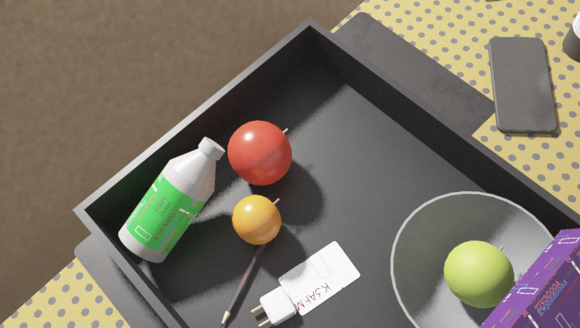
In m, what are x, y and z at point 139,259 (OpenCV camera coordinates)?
(-0.192, 0.122, 0.676)

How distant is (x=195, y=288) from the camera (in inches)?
25.68

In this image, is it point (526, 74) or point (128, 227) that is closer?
point (128, 227)

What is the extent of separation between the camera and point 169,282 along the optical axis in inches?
25.93

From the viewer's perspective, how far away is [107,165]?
116.8cm

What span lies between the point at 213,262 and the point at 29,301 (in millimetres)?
236

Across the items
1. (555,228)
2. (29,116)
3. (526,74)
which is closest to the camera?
(555,228)

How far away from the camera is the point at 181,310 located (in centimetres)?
64.2

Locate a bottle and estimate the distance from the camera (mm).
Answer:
(172, 203), 613 mm

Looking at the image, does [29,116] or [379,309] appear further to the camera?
[29,116]

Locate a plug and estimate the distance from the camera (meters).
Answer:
[276, 307], 0.619 meters

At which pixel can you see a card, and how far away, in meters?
(319,277), 0.644 meters

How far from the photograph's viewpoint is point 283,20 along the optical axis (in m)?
1.33

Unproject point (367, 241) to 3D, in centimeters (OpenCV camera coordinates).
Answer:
(9.7, 9.7, 65.9)

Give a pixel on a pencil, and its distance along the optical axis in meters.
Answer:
(243, 282), 0.642 meters

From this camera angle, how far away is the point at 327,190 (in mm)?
694

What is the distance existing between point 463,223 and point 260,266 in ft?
0.83

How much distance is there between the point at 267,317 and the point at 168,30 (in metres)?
0.65

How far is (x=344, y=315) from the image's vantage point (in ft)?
2.04

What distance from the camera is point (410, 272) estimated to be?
620 mm

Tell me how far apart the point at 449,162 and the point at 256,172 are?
10.06 inches
